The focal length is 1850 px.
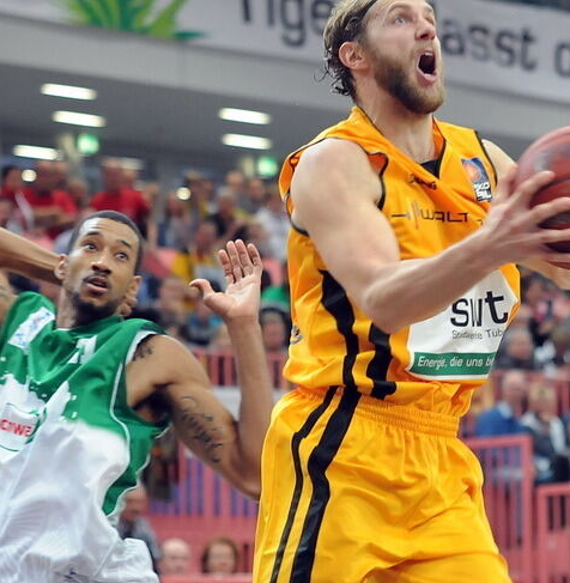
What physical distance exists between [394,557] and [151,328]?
4.23 feet

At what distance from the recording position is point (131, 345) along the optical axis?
588 cm

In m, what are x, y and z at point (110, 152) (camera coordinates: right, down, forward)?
(-2.30, -1.83, 24.35)

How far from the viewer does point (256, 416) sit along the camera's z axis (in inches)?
230

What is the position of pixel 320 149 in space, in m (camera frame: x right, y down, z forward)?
(0.10, -0.39, 5.08)

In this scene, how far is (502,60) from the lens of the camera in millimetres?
22779

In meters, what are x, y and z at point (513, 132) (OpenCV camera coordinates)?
(2.87, -2.01, 23.21)

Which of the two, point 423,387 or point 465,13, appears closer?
point 423,387

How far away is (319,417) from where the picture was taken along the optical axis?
519cm

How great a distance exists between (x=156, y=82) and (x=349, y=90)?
1578cm

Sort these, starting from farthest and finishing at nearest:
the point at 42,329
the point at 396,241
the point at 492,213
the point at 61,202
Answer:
the point at 61,202 > the point at 42,329 > the point at 396,241 > the point at 492,213

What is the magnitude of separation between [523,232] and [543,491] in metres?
10.4

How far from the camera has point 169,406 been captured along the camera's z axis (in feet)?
19.4

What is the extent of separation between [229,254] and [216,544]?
242 inches

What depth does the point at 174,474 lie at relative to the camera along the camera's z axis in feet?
46.3

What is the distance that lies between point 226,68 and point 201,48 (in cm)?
41

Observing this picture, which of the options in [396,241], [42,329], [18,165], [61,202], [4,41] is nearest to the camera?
[396,241]

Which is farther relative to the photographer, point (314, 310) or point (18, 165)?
point (18, 165)

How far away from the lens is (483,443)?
1436cm

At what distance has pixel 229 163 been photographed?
83.0 feet

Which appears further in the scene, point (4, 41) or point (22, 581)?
point (4, 41)

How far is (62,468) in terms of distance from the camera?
567 cm

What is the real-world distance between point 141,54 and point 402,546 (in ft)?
53.5
